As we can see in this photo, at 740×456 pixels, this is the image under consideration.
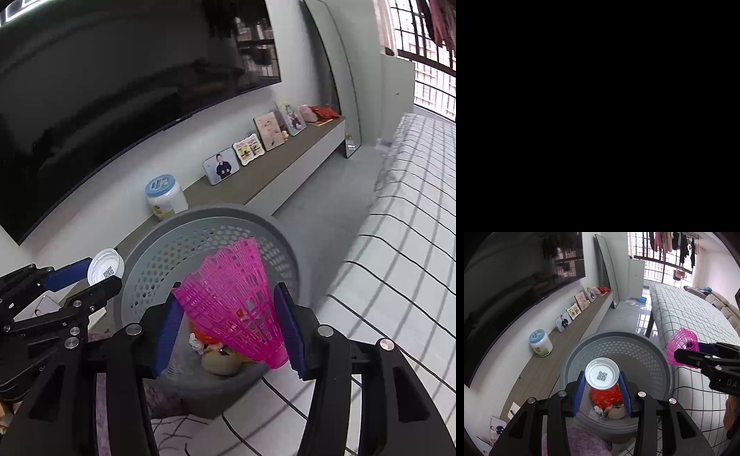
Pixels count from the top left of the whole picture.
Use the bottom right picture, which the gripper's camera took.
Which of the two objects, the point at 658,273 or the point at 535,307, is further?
the point at 658,273

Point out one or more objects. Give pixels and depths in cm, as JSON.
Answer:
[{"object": "red wrapper", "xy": [607, 395], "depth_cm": 34.9}, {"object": "white round lid", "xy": [602, 374], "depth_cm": 12.9}, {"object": "shuttlecock", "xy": [681, 345], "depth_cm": 11.6}, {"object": "checked cloth", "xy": [688, 315], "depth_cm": 35.1}, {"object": "white jar", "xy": [541, 344], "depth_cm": 60.8}, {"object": "low shelf", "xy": [547, 370], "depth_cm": 60.3}]

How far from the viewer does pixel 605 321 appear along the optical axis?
1604 millimetres

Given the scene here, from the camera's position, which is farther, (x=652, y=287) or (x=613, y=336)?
(x=652, y=287)

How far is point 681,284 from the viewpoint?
2418 mm

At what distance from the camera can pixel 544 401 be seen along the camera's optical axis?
0.226ft

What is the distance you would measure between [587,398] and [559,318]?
0.700 m

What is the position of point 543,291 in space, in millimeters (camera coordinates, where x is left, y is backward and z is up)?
(402, -574, 380)

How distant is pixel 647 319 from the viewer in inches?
65.57

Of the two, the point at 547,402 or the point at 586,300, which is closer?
the point at 547,402

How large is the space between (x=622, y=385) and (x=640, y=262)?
232.3 cm

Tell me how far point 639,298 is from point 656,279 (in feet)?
6.245

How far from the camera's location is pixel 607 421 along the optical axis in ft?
0.988

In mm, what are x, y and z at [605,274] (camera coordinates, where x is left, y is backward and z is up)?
(-54, -1594, 1304)

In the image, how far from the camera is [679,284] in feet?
8.198

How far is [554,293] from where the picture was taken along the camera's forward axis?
31.10 inches

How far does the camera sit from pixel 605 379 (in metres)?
0.125

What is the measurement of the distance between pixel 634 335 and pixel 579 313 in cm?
89.9
